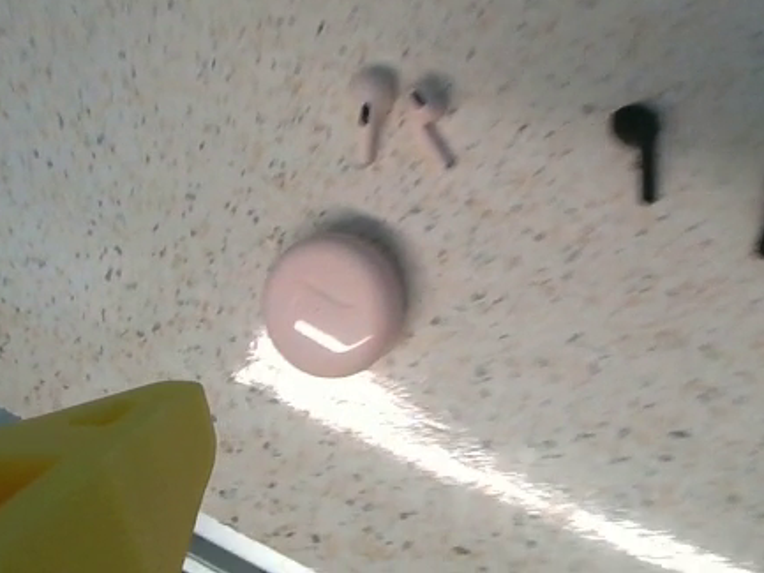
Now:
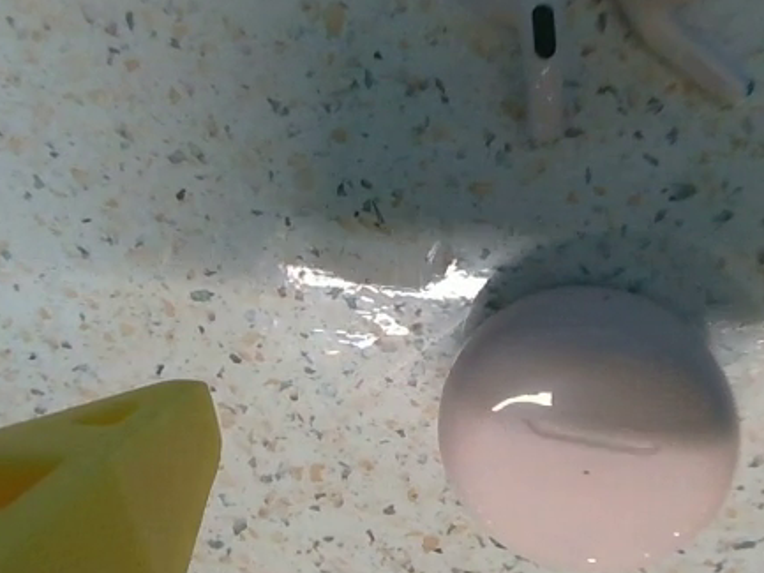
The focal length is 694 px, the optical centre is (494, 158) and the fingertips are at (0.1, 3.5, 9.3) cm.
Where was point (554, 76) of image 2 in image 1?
[369, 137]
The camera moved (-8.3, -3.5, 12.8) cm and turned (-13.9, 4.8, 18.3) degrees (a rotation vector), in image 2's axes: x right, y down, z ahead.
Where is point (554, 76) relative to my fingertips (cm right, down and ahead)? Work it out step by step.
Same point in image 1: (369, 137)
Lens distortion: small
With the camera's turn undone = (369, 137) rotated by (13.9, -4.8, -18.3) degrees = (276, 17)
Shift in x = 276 - 554 = -278 px
Pixels from centre = 276 - 494 = -218 px
Depth = (focal length * move right - pixels from centre * move ahead) / shift = (694 * (-8.3) - (-218) * 12.8) / (-278) = (-5760.2 - (-2790.4)) / (-278) = -2969.8 / (-278) = 10.7 cm
Right of the camera = (x - centre x) * depth / focal length = (554 - 494) * 10.7 / 694 = 0.9 cm
Down from the camera = (y - centre y) * depth / focal length = (76 - 158) * 10.7 / 694 = -1.3 cm
Offset = (right, down, depth) - fingertips = (0.9, -1.3, 10.7) - (0.1, 3.5, 9.3) = (0.8, -4.8, 1.4) cm
Between the fingers? no
